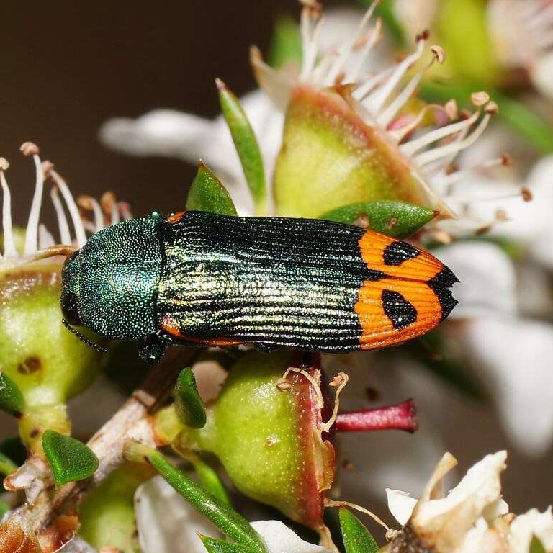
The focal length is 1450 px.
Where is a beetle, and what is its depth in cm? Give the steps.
Location: (253, 284)
Edge pixels: (64, 279), (450, 290)
Apparent size = sqrt((450 - 64)**2 + (290 - 279)**2) = 386 px
Real size ~ 1.0 cm
Distance = focal length * real size / apparent size = 1450 * 1.0 / 386 = 3.8 cm
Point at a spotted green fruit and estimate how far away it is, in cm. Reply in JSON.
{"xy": [15, 337], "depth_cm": 3.7}
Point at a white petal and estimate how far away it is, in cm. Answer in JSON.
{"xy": [525, 374], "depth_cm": 5.2}
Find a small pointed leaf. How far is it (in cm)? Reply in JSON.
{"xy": [245, 145], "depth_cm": 4.0}
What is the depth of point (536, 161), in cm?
5.3
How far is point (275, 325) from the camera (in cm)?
3.7
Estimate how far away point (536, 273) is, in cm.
5.5
